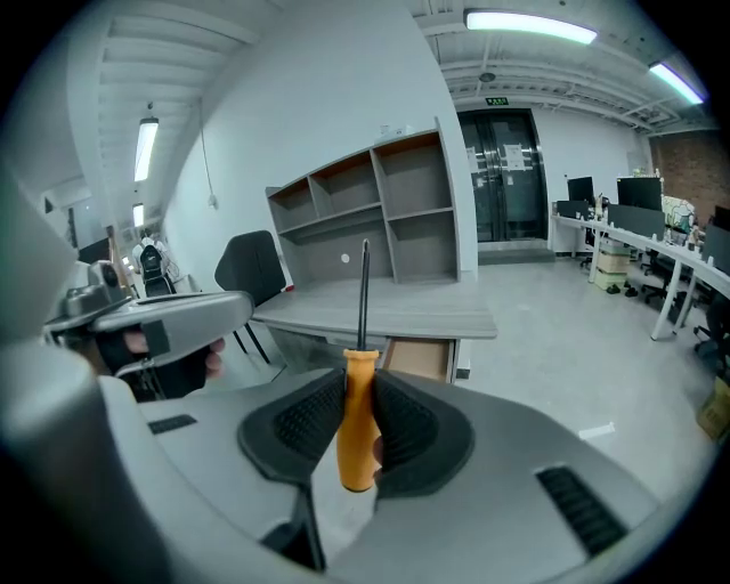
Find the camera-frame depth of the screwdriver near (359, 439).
9.8 cm.
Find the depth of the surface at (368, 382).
10.7 cm.
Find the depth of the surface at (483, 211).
255.5 cm.
